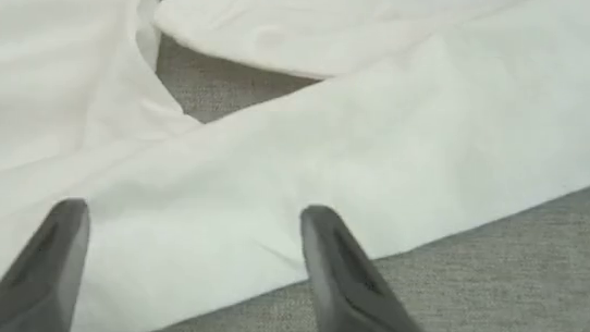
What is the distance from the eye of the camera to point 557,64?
0.18 meters

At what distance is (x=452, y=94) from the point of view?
0.586 ft

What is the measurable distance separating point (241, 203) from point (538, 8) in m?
0.11

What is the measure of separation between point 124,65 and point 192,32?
26 mm

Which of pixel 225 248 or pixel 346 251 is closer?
pixel 346 251

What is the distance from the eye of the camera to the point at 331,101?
167 millimetres

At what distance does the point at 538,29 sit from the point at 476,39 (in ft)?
0.07

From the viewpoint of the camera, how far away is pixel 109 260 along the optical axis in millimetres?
149

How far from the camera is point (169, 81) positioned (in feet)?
0.63

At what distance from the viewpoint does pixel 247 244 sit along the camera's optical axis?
0.16 m

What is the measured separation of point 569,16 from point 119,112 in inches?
5.73

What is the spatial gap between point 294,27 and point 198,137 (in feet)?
0.20

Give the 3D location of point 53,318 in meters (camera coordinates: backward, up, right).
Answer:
(-0.078, -0.024, -0.037)

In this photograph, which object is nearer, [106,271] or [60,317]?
[60,317]

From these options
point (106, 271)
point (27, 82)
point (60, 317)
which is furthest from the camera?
point (27, 82)

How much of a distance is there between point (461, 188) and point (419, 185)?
0.01 m

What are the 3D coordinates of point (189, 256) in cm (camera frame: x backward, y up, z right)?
(-15.8, -2.7, -3.1)

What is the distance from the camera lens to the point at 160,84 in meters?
0.18

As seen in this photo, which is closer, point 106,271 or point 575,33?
point 106,271

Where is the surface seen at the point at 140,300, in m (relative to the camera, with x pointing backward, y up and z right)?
(-0.153, -0.040, -0.045)

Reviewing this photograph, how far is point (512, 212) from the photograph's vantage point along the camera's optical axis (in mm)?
184

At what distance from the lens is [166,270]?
0.15 meters

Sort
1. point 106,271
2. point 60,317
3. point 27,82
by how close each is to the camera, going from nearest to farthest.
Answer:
point 60,317, point 106,271, point 27,82
